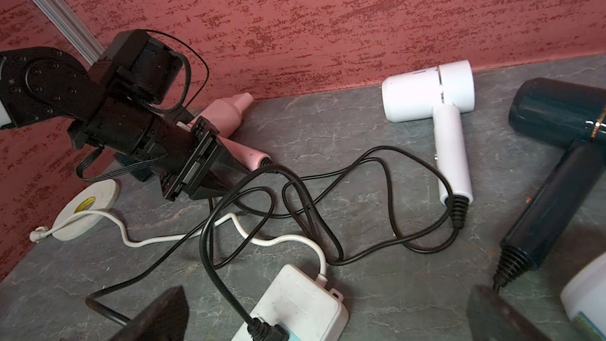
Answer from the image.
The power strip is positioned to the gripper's left.
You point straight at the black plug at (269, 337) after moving 2.0 in to the left and 6.1 in down.
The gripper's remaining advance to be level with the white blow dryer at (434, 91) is 12.0 in.
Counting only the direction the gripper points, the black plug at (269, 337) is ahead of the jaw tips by 3.3 in.
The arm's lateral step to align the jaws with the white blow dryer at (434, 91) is 5.5 in to the right.
